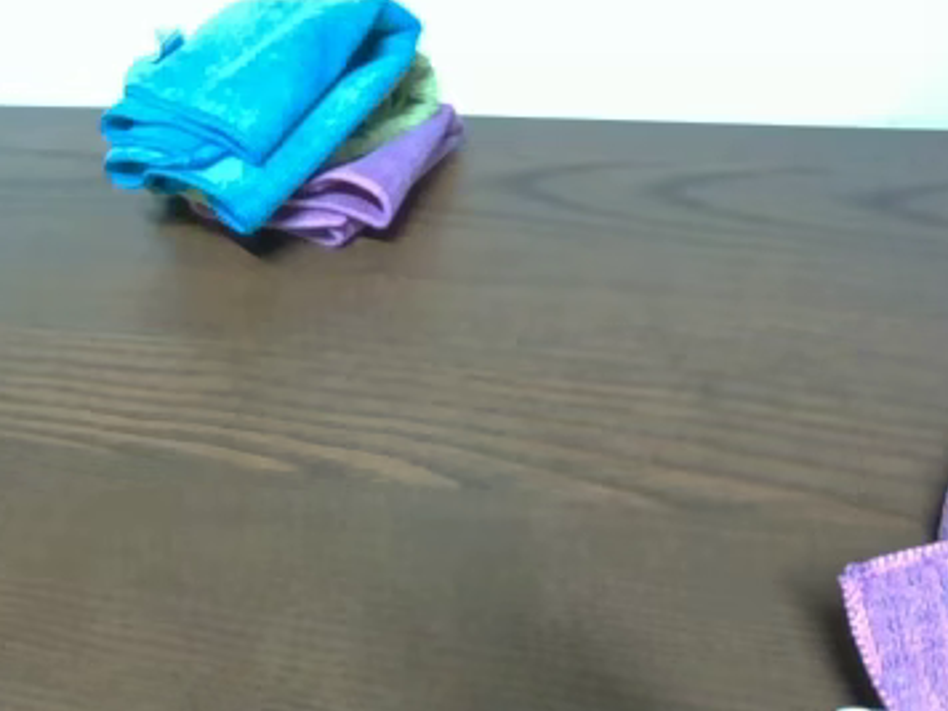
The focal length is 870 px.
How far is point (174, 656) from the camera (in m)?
0.278
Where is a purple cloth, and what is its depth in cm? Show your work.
Position in the image: (350, 198)
Edge pixels: (358, 161), (391, 219)
Size in pixels = √((391 − 358)² + (219 − 161)²) = 67 px
True size ≈ 3.4 cm
Distance from the camera = focal length × true size / size in pixels = 870 × 3.4 / 67 = 44.1 cm
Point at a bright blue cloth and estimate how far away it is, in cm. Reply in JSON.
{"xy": [248, 99], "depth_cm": 40.0}
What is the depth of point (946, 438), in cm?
33.2
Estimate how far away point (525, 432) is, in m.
0.346
